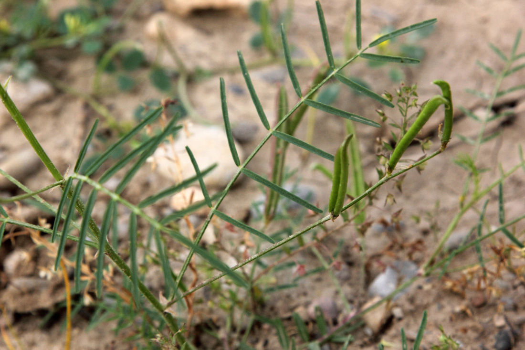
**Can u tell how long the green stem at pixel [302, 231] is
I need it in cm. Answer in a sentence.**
In real life, the green stem at pixel [302, 231] is about 8.2 cm long.

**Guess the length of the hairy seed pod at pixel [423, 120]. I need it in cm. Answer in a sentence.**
Along its longest axis, the hairy seed pod at pixel [423, 120] measures 2.4 cm.

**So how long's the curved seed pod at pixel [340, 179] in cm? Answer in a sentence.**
Judging from the image, the curved seed pod at pixel [340, 179] is about 2.1 cm long.

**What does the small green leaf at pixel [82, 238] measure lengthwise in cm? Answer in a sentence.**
At full length, the small green leaf at pixel [82, 238] measures close to 2.4 cm.

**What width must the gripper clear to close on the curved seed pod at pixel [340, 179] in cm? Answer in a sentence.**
Side to side, the width of the curved seed pod at pixel [340, 179] is about 0.4 cm.

